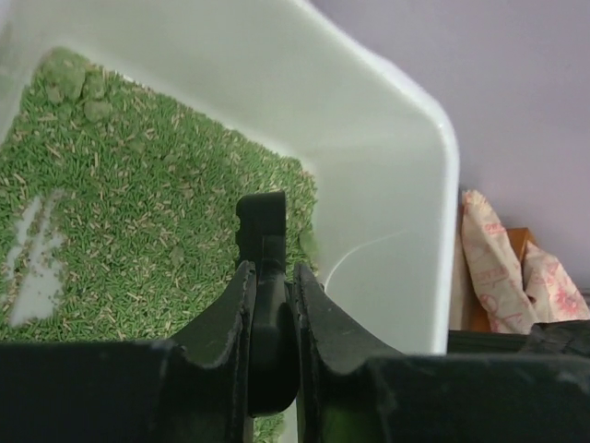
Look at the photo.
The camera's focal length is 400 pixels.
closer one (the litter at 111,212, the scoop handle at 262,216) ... the scoop handle
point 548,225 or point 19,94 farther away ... point 548,225
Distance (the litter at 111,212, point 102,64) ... 0.106 metres
